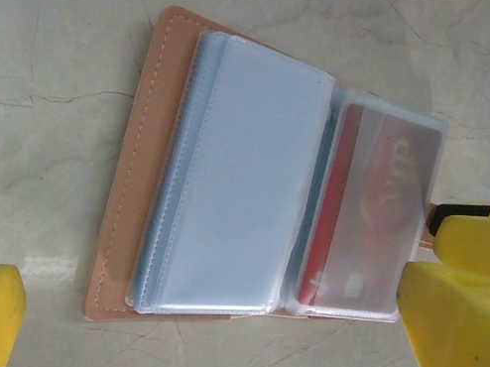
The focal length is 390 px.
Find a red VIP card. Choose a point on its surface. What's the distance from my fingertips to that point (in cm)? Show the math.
Where the fingertips would meet: at (209, 284), depth ~ 9.3 cm
Red VIP card: at (381, 176), depth ~ 16.5 cm
Forward = object depth - fingertip depth = 16.5 - 9.3 = 7.2 cm
Right of the fingertips ~ 7.4 cm
Down from the fingertips ~ -1.9 cm
Distance = sqrt(forward**2 + right**2 + down**2) = sqrt(7.2**2 + 7.4**2 + (-1.9)**2) = 10.5 cm
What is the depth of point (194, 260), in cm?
13.4
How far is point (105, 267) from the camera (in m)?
0.128
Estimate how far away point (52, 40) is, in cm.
11.8
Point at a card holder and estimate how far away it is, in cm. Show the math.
Position in the image: (230, 205)
Edges: (201, 313), (273, 51)
Apparent span = sqrt((273 - 201)**2 + (313 - 51)**2) = 272 px
Physical span ~ 9.5 cm
Depth = focal length * physical span / apparent span = 390 * 9.5 / 272 = 13.6 cm
